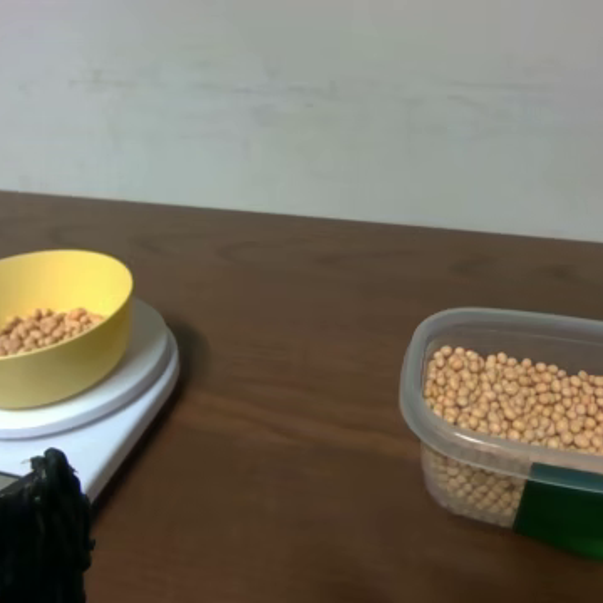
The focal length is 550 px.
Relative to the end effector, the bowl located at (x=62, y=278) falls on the left.
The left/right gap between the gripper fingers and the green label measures 10.8 cm right.
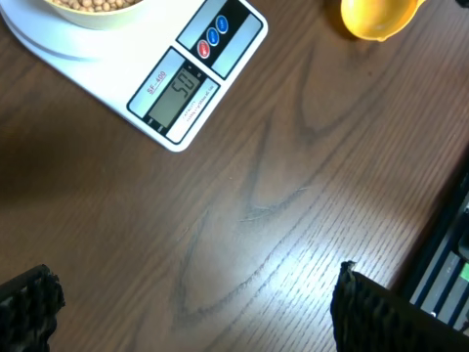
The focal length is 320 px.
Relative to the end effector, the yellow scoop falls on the right.
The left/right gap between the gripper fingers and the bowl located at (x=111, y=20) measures 6.2 cm left.
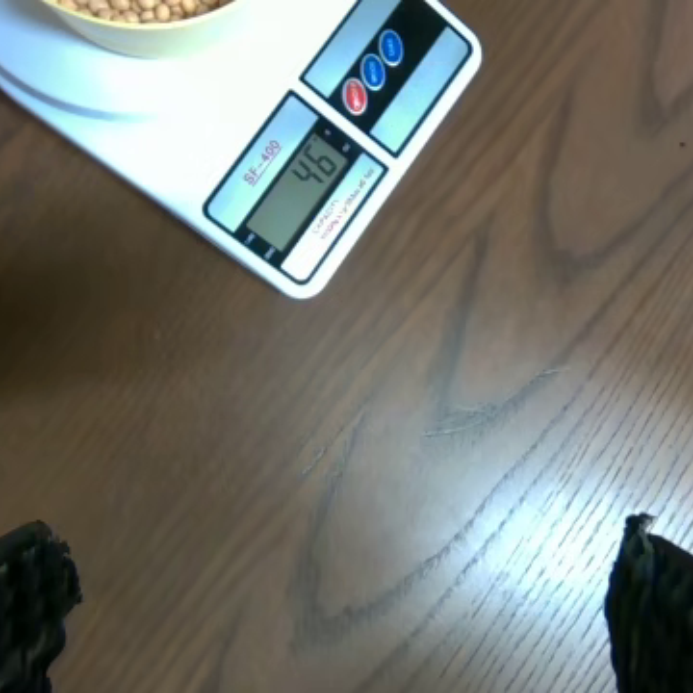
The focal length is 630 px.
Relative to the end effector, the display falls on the left.
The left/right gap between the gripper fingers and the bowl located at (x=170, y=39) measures 6.3 cm left.
